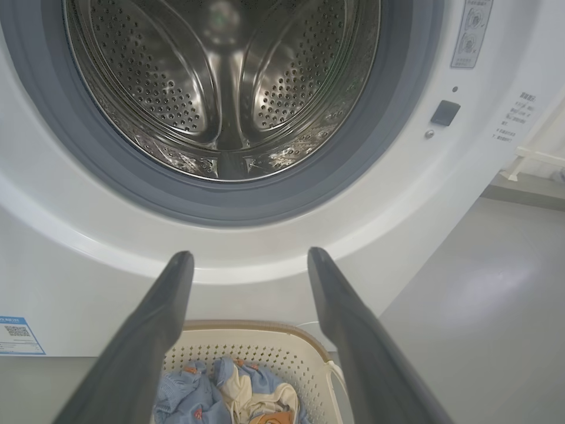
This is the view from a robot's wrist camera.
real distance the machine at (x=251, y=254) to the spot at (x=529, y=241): 122.0cm
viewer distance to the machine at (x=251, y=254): 34.9cm
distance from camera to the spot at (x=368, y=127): 27.8cm
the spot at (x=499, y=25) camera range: 23.1cm
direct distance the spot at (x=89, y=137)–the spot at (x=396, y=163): 28.3cm
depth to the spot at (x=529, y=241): 111.7cm
